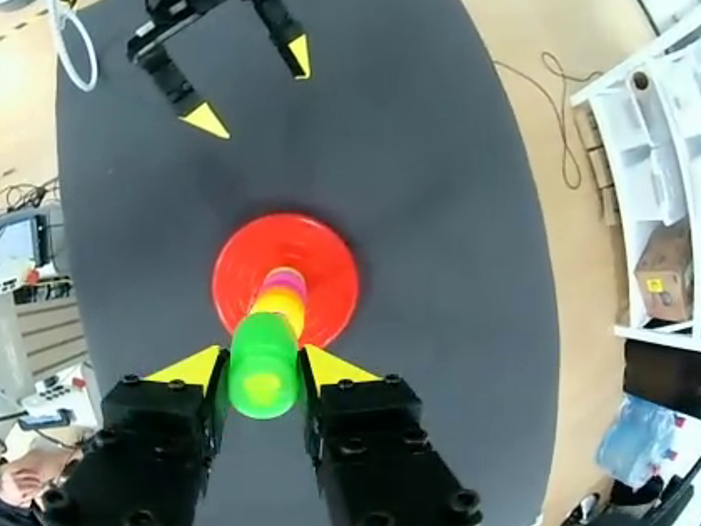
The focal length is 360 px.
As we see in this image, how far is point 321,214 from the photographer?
420 millimetres

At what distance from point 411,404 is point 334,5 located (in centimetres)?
51.6

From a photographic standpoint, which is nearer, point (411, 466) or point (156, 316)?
point (411, 466)

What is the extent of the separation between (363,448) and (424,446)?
0.67 inches

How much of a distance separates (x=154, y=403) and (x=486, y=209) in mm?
455

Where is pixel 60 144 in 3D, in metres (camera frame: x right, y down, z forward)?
(-0.407, -0.164, 0.357)

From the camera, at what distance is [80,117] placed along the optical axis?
1.181 ft

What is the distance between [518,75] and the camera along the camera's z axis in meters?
1.259

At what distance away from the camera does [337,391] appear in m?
0.103

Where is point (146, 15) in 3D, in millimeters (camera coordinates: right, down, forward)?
(-290, -371, 365)

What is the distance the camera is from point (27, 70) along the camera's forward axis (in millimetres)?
902

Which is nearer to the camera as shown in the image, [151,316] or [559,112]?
[151,316]

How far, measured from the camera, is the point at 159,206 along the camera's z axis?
38.7 cm

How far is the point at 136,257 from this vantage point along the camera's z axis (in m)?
0.384

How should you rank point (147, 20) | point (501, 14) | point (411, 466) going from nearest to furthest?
point (411, 466), point (147, 20), point (501, 14)

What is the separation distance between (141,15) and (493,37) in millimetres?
1442

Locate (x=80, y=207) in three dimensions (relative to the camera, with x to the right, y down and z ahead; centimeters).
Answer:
(-35.7, -6.7, 36.8)

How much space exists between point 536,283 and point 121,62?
684 millimetres

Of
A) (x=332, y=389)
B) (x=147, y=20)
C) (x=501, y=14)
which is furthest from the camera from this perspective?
(x=501, y=14)

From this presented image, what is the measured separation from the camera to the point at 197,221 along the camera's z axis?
396 mm

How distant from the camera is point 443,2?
43.7cm

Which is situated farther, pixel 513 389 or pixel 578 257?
pixel 578 257

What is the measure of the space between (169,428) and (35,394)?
58.7cm
